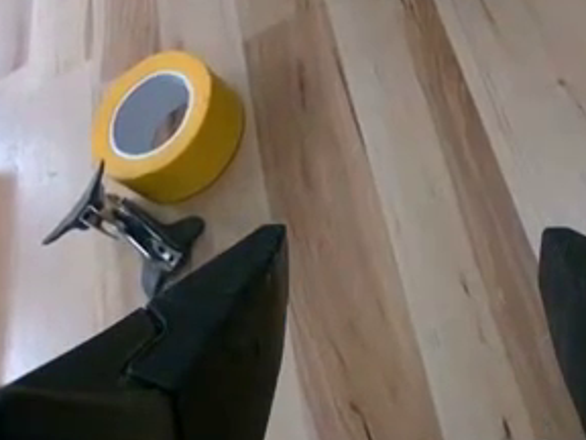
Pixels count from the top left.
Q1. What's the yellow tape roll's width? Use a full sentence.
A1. A grasp on the yellow tape roll requires a jaw opening of about 5.8 centimeters.

